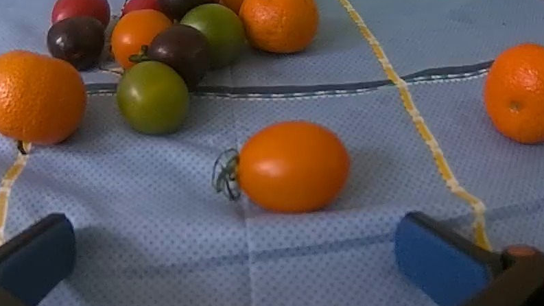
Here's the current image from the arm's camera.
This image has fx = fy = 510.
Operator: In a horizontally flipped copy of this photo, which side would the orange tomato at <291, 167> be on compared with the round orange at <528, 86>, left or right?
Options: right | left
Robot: right
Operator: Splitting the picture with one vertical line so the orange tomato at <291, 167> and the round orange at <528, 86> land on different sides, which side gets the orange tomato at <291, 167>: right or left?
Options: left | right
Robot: left
